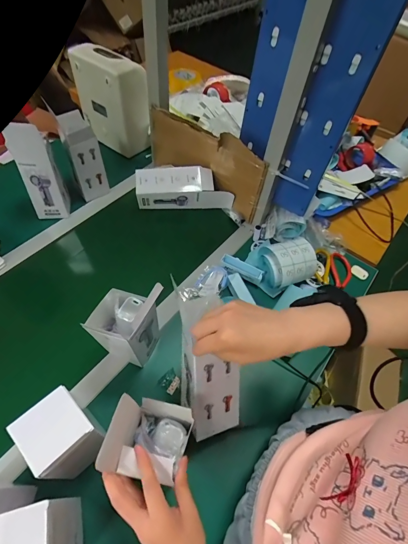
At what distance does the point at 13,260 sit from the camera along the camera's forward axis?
2.233 feet

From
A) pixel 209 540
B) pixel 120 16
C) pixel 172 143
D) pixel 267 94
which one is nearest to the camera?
pixel 209 540

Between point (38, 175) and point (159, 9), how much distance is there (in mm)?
417

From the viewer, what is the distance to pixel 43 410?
1.213 feet

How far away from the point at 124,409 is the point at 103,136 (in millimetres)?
848

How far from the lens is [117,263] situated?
909mm

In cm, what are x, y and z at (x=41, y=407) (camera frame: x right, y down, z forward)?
(-19.9, 16.6, 37.1)

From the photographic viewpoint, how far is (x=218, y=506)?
457mm

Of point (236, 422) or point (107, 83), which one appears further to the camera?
point (107, 83)

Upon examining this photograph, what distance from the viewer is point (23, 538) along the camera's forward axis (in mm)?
300

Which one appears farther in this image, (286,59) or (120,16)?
(120,16)

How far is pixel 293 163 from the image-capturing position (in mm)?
670

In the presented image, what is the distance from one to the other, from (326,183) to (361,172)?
0.475ft

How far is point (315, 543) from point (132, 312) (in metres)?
0.327

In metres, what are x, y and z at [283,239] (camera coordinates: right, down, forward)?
(0.199, -0.083, 0.761)

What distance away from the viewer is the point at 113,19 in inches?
82.61

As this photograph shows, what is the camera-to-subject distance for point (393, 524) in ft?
0.587

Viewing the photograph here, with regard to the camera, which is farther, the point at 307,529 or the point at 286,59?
the point at 286,59

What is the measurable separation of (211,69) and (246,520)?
5.083 feet

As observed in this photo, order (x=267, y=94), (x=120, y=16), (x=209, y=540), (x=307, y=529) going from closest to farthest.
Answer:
(x=307, y=529) → (x=209, y=540) → (x=267, y=94) → (x=120, y=16)

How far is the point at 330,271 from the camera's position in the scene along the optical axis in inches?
28.09

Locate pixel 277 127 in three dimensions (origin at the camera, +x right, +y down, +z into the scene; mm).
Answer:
(150, -296, 618)

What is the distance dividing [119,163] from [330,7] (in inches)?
26.31
